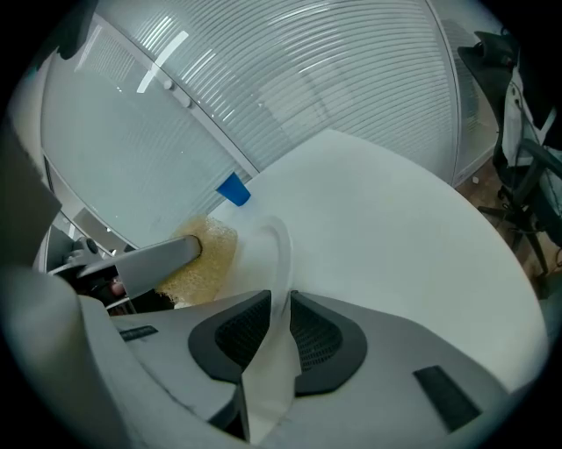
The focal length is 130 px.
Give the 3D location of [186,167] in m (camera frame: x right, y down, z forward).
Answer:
(-0.367, -0.222, 0.428)

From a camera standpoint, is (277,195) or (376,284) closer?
(376,284)

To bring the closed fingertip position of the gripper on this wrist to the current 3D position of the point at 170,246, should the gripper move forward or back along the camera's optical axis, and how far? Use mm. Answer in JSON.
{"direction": "back", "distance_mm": 21}

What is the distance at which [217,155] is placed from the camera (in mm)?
420

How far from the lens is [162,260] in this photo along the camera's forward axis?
0.253 feet

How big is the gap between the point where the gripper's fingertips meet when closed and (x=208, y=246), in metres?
0.071

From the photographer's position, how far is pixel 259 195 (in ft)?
0.986

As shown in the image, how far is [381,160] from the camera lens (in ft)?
0.468

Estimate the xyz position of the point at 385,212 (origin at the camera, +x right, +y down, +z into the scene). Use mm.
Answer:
(99, -11, 107)

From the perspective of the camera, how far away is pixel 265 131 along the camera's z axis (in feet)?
1.268

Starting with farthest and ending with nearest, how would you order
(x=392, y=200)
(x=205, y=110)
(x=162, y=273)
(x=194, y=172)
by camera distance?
(x=194, y=172), (x=205, y=110), (x=392, y=200), (x=162, y=273)

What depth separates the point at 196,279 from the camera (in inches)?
4.00

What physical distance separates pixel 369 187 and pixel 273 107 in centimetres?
39.9

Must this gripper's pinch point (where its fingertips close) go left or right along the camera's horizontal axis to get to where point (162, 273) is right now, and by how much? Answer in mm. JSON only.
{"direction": "left", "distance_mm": 81}

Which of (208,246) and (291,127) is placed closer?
(208,246)

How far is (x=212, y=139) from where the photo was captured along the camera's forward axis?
1.248 feet

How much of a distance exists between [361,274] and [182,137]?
23.42 inches

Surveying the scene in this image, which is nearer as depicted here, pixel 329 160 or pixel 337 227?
pixel 337 227

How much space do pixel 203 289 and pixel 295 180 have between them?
223mm

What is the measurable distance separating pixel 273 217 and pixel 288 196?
5.1 centimetres

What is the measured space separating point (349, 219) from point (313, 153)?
208 mm

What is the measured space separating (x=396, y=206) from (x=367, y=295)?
0.086 metres

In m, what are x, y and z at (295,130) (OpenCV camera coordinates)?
(0.049, -0.316, 0.389)

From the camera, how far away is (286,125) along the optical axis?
37.8 centimetres

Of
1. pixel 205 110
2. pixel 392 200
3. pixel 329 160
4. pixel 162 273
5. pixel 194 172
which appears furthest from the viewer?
pixel 194 172

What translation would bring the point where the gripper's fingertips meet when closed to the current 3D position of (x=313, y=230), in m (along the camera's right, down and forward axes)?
(0.045, -0.046, 0.042)

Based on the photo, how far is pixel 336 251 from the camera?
0.117 meters
